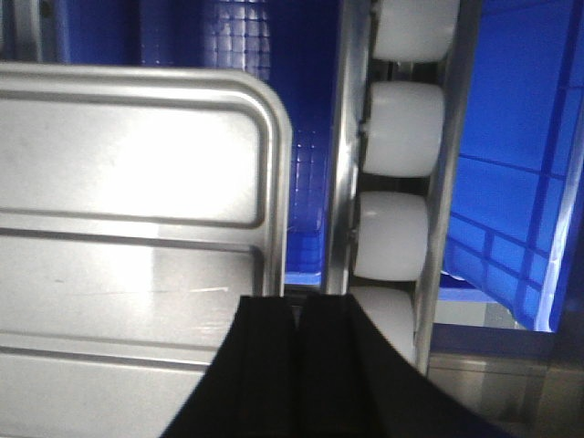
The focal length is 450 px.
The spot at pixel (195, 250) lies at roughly 142 mm from the camera.
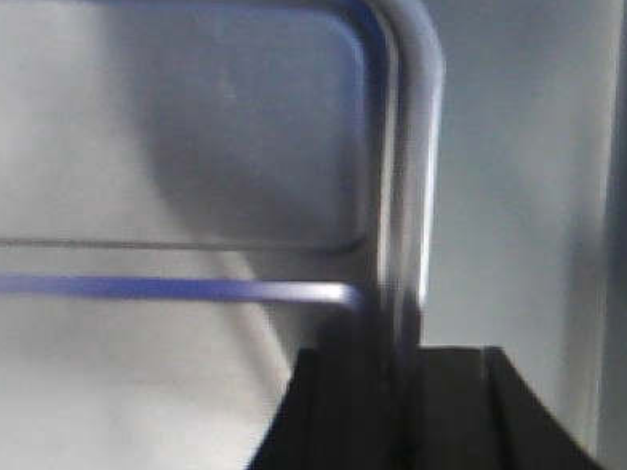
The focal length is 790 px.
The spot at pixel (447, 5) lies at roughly 138 mm from the camera.
